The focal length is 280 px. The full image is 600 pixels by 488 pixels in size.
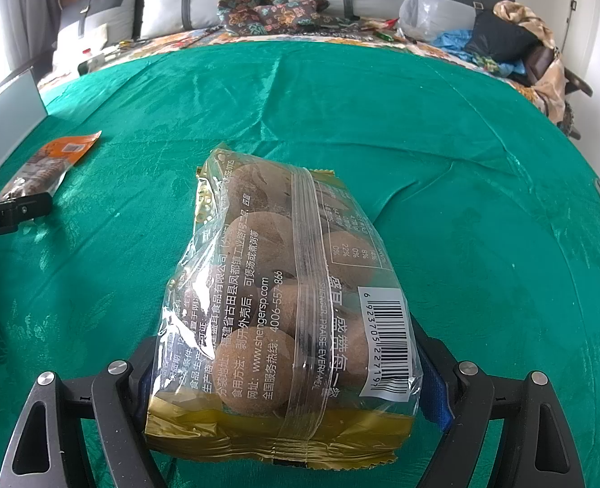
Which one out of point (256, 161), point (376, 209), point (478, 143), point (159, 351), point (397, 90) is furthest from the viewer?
point (397, 90)

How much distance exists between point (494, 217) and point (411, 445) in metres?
0.158

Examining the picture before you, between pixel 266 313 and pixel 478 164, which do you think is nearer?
pixel 266 313

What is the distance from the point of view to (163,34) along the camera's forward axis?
86.5 cm

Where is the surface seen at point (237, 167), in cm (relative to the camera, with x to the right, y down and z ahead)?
(-2.5, -3.1, 10.5)

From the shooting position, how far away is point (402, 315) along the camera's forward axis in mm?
77

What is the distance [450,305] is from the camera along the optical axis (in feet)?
0.413

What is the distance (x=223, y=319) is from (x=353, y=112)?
0.229m

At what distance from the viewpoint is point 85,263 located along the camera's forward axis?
5.24 inches

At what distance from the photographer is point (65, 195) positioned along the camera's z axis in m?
0.168

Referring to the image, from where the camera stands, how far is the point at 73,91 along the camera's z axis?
13.58 inches

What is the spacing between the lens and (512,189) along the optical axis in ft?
0.601

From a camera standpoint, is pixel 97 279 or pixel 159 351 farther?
pixel 97 279

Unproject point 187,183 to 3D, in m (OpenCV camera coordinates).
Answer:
(-0.076, -0.041, 0.174)

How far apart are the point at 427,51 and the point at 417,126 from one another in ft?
2.644

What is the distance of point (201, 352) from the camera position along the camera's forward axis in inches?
2.54

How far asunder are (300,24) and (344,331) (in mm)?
956

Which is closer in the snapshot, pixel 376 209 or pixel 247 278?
pixel 247 278

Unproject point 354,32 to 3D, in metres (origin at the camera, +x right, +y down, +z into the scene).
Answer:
(0.191, -0.697, 0.710)

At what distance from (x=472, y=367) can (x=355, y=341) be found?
0.042 meters

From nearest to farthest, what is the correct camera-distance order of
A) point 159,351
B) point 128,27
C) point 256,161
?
point 159,351, point 256,161, point 128,27

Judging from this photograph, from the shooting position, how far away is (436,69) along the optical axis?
0.359 m

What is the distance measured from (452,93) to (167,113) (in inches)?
14.01
